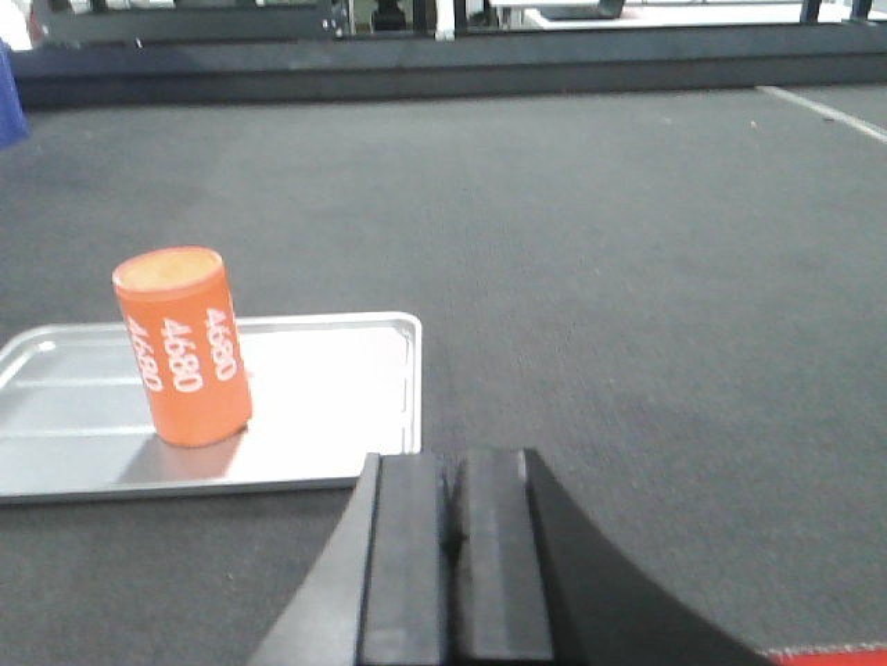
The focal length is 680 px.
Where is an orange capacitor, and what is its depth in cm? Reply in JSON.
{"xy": [173, 292], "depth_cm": 28.6}
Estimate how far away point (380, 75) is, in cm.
96.1
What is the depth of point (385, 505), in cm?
9.7
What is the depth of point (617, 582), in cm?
7.9
